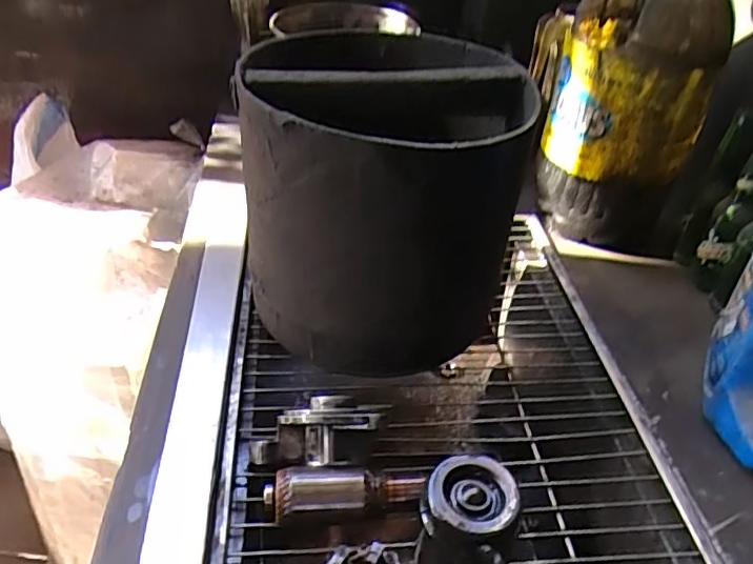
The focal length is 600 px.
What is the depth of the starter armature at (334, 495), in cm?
52.6
